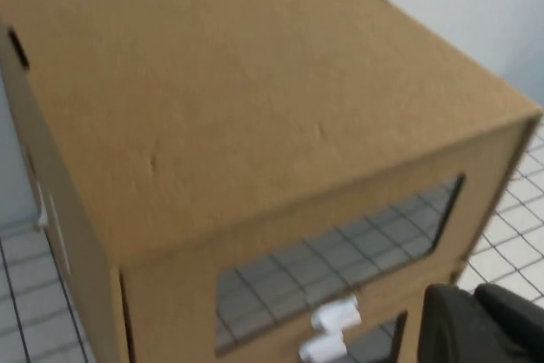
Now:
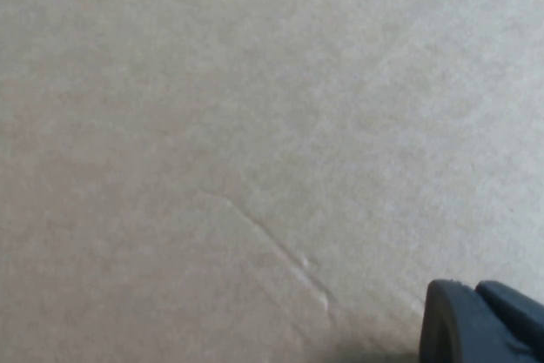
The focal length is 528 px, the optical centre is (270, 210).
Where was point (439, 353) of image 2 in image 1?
on the gripper
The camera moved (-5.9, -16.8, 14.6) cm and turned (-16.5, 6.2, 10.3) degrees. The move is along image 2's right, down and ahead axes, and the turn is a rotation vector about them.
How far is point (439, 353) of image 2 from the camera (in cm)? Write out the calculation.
Same point in image 1: it moves with the camera, so can't triangulate
Estimated depth ≈ 10.4 cm
